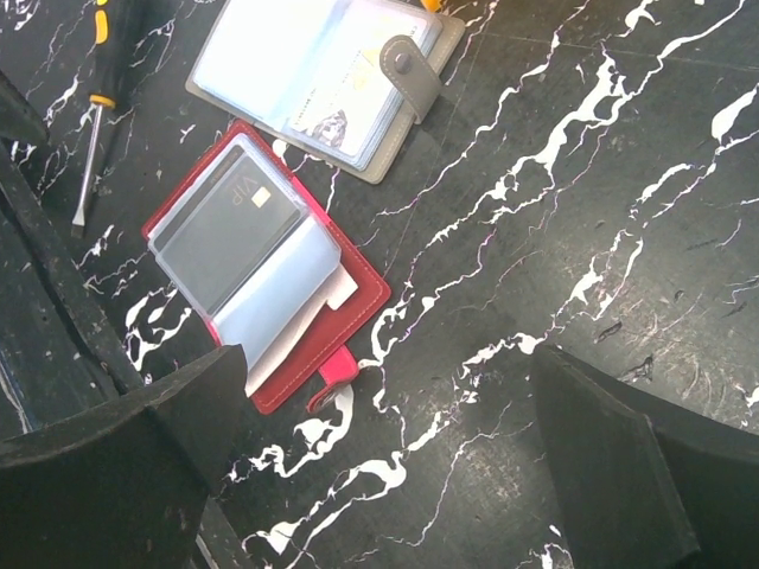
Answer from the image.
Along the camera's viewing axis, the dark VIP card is 30.7 cm out.
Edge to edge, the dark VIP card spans 8.7 cm.
